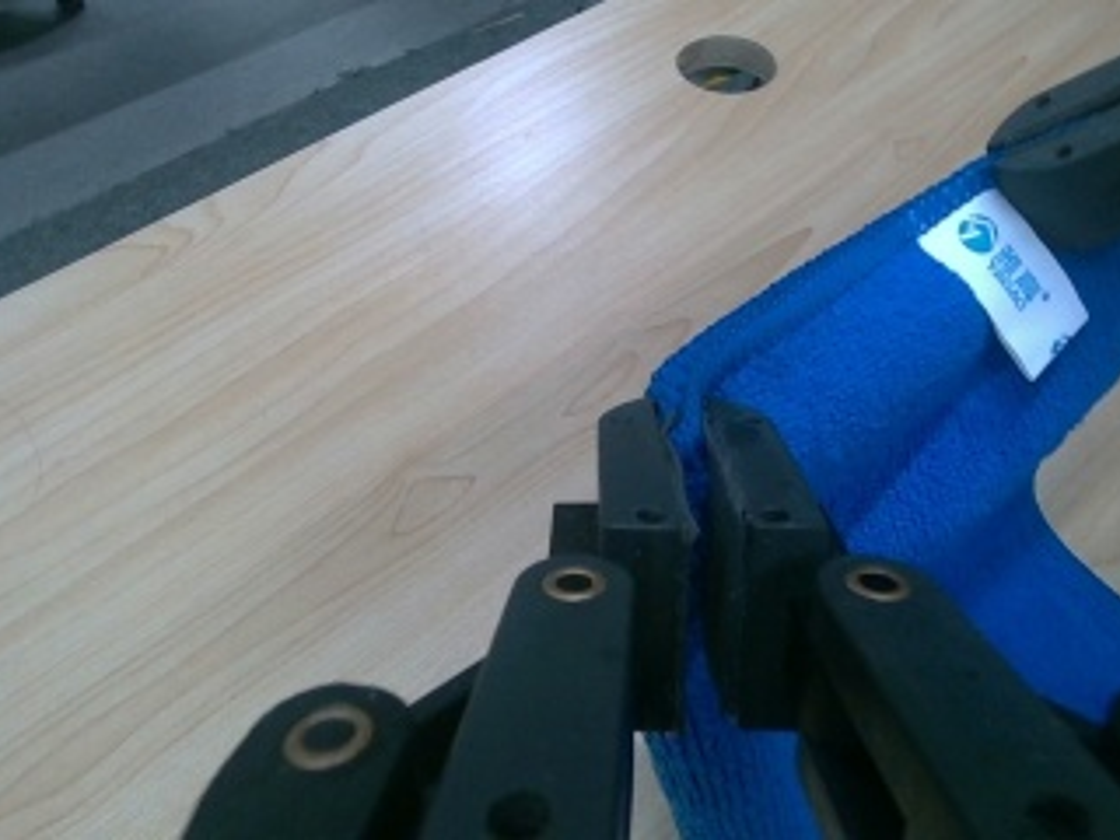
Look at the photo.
Prompt: Who's farther from the camera here, the white label or the blue cloth? Answer in a sentence.
Response: The white label is farther.

Prompt: how long the white label in real life
Tell me briefly.
Response: About 3.3 cm.

Prompt: How far is the blue cloth @ (859, 351) to the white label @ (988, 246)? Tell me briefly.
Response: approx 5.2 cm

